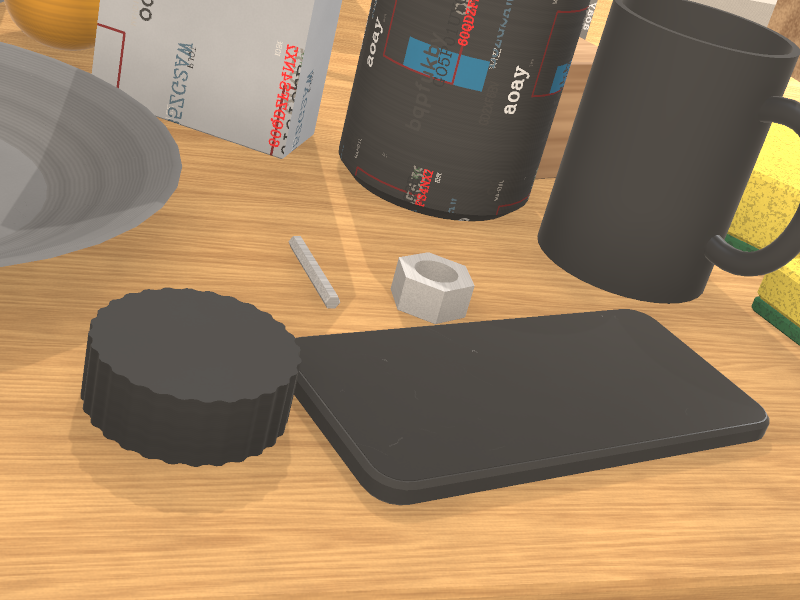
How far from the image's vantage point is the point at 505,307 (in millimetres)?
436

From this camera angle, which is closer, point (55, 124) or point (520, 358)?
point (520, 358)

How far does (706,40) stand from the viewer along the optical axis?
19.26 inches

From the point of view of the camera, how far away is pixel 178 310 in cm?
33.8

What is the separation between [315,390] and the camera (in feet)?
1.120

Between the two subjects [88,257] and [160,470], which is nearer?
[160,470]

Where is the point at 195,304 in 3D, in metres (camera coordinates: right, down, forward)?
(-0.060, 0.001, 0.343)

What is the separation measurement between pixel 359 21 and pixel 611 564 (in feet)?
1.636

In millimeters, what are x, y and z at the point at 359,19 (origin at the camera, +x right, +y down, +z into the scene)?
(-26, -180, 744)

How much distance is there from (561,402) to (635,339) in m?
0.064

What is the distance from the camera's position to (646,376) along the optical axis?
39.7 cm

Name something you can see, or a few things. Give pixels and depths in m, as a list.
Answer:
- cap (189, 376): 0.309 m

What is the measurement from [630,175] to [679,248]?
0.121ft

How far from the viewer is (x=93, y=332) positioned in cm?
31.7

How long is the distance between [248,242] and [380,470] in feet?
0.478

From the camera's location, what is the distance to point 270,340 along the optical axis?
1.099ft

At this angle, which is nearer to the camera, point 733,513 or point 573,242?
point 733,513

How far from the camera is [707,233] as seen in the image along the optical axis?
0.461 m
